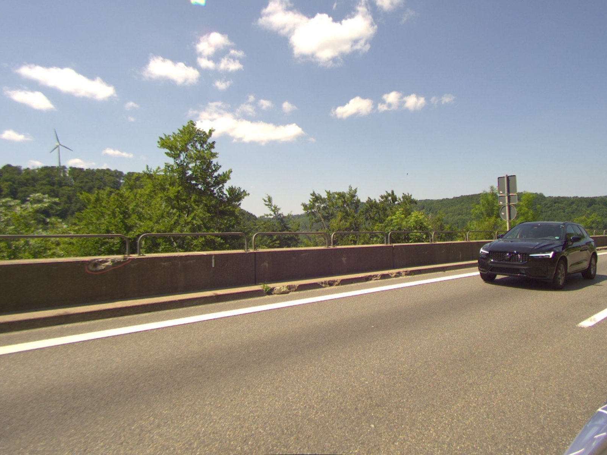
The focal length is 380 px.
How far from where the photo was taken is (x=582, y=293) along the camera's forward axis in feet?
26.7

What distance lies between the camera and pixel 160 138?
46.0 feet

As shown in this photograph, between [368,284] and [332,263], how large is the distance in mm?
1172

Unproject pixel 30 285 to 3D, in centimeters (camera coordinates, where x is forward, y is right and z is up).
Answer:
(583, -418, -86)

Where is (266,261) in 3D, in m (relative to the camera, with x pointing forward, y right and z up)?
(8.55, -0.83, -0.74)

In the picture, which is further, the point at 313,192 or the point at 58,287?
the point at 313,192

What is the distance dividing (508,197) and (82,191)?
18.5 m

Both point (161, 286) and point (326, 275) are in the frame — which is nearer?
point (161, 286)

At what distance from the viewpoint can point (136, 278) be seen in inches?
267

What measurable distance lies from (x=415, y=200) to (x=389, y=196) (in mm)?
1738

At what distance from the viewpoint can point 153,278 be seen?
23.0ft

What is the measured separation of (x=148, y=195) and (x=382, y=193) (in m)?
12.8

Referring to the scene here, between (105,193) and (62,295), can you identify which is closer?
(62,295)

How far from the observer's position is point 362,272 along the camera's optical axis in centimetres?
1026

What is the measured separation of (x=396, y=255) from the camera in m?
11.7

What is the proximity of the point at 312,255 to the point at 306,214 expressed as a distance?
12.1 metres

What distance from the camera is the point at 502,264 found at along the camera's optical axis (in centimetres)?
944

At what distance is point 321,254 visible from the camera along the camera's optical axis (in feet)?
31.7

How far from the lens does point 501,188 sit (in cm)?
1798

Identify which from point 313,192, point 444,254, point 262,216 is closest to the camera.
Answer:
point 444,254

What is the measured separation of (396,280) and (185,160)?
9.09 metres

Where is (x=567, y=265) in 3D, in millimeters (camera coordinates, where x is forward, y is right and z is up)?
(9218, 6509, -912)

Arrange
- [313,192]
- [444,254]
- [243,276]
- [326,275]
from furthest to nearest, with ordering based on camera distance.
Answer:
[313,192] → [444,254] → [326,275] → [243,276]
